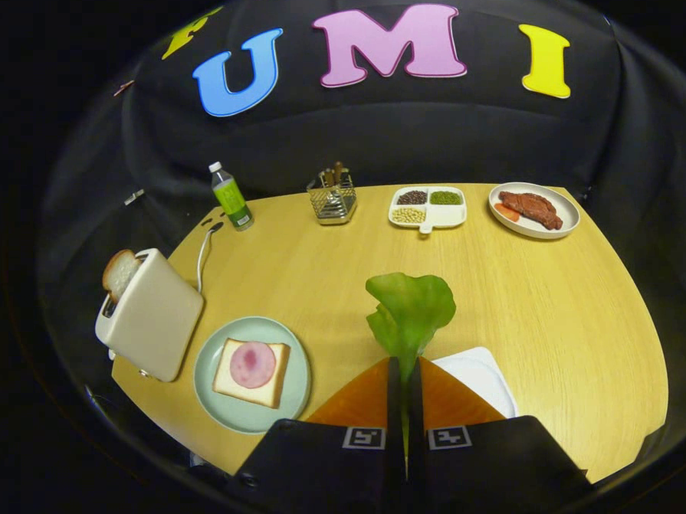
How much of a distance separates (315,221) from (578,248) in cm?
56.8

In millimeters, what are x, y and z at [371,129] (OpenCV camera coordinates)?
(54, -394, 594)

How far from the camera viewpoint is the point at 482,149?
0.561 meters

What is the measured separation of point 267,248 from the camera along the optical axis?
0.549 m

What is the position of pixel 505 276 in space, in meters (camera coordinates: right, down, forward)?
(0.245, 0.035, 0.324)

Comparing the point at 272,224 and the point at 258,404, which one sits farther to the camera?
the point at 272,224

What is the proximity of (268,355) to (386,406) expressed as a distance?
0.834 feet

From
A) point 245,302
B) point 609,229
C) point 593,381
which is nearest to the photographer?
point 593,381

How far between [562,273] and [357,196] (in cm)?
52.0

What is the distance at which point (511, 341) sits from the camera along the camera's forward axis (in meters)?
0.246

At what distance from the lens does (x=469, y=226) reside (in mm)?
438

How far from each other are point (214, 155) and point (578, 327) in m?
1.064

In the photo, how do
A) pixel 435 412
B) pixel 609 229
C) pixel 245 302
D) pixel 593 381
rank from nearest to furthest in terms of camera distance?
1. pixel 435 412
2. pixel 593 381
3. pixel 245 302
4. pixel 609 229

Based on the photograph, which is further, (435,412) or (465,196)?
(465,196)

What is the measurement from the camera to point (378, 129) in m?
0.592

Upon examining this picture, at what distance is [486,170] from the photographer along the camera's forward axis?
605 millimetres

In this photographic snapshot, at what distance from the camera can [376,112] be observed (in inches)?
21.79

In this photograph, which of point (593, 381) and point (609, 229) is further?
point (609, 229)

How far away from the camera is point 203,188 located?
83.9 centimetres

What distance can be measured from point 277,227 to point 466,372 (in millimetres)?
540

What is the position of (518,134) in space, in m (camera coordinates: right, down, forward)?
(0.455, -0.406, 0.491)

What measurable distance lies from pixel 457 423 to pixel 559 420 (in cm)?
24.5

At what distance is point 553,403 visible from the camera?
160 millimetres
